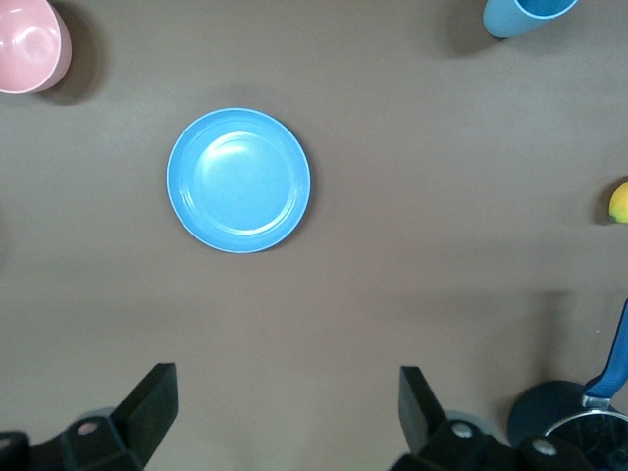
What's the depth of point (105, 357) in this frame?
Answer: Somewhere near 60.6 cm.
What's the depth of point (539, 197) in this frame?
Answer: Somewhere near 54.0 cm.
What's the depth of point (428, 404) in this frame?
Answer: Somewhere near 11.8 cm.
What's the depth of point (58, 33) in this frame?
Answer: Somewhere near 46.9 cm.
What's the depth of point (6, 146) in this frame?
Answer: Somewhere near 54.9 cm.
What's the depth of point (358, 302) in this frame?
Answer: Somewhere near 57.6 cm.
